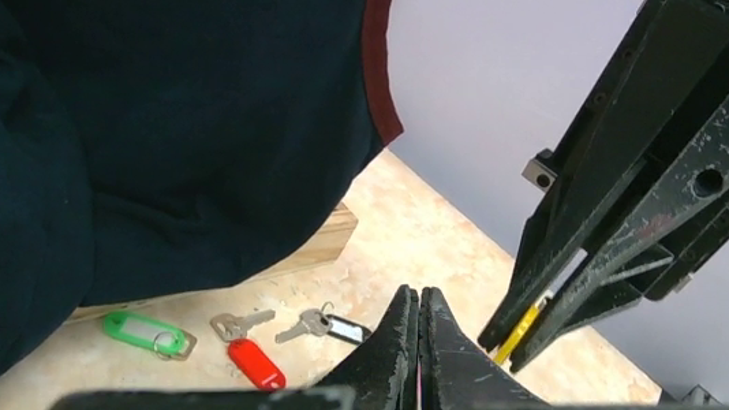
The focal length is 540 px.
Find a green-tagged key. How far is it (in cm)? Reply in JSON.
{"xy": [145, 332], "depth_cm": 33.4}
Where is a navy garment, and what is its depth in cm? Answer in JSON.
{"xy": [172, 116], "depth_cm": 29.3}
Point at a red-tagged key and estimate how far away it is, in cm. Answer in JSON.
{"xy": [245, 353], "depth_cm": 36.3}
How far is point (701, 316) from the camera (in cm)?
68.6
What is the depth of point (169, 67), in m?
0.289
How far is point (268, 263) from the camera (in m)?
0.338
